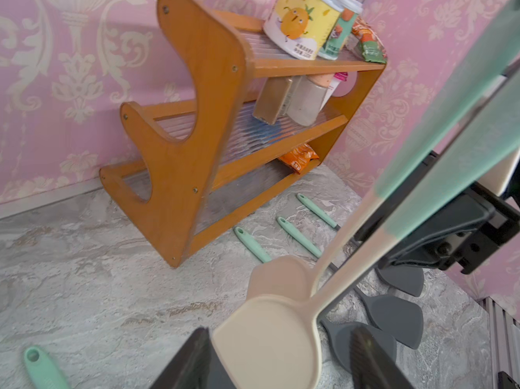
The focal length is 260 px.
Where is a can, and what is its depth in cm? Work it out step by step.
Position in the image: (300, 21)
Opposite edges: (275, 2), (329, 32)
Size in pixels = √((329 - 275)² + (32 - 2)²) = 62 px
Real size ≈ 6.8 cm
Depth = focal length × real size / size in pixels = 260 × 6.8 / 62 = 28.5 cm
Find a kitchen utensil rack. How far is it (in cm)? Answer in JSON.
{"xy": [207, 149], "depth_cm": 25.6}
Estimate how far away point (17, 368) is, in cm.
25.3
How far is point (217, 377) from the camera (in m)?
0.314
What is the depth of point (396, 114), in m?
0.703
